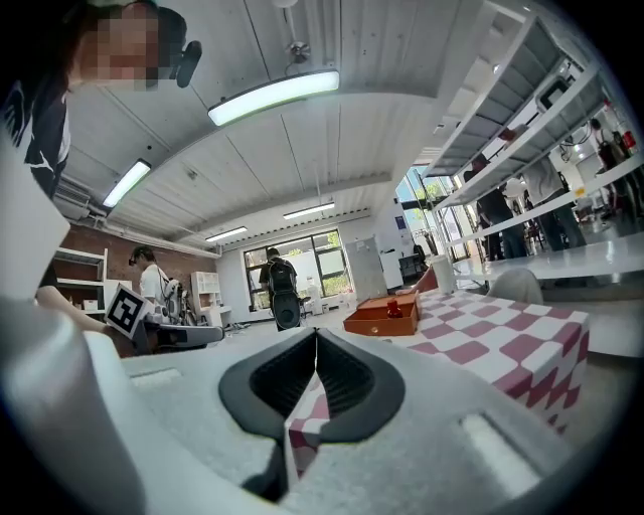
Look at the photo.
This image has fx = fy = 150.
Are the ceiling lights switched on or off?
The ceiling lights are switched on.
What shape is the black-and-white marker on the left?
The black-and-white marker is square.
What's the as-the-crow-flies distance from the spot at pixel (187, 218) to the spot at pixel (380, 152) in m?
As the crow flies, the spot at pixel (187, 218) to the spot at pixel (380, 152) is 4.28 metres.
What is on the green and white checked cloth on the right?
The checked cloth is pinkish-red and white, not green.
